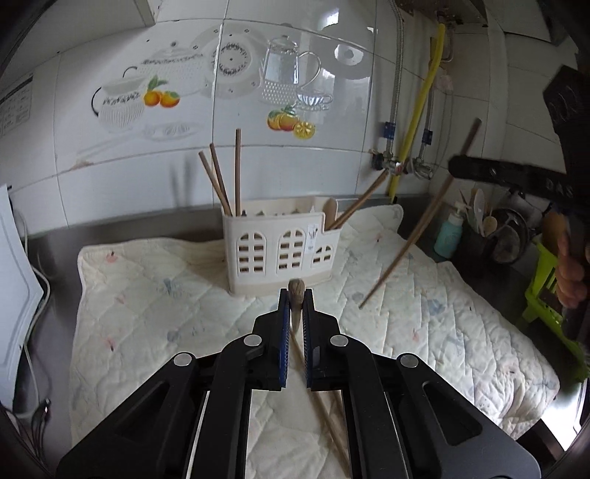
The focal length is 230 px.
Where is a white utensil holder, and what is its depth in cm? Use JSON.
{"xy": [283, 245], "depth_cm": 34.0}
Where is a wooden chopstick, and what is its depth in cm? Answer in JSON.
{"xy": [226, 208], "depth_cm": 31.4}
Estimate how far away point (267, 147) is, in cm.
40.0
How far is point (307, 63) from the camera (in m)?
0.341
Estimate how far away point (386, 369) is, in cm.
6.7
